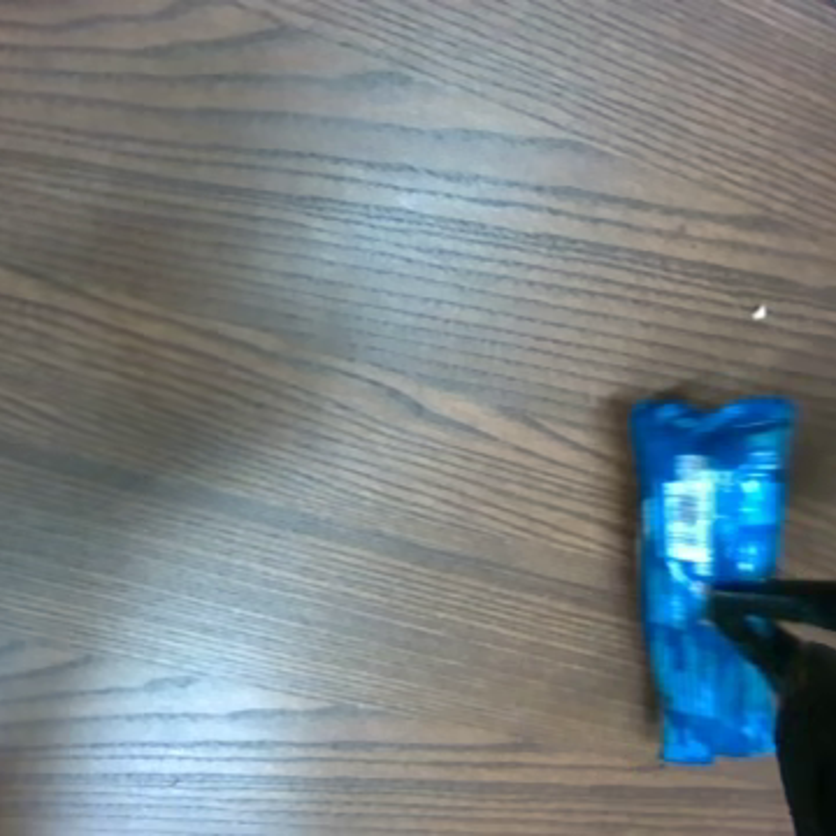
Along where the gripper points, the separation between its tips and the blue packet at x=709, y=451 is 0.223 meters.
The off-center distance of the blue packet from the gripper centerline is 0.150 meters right.
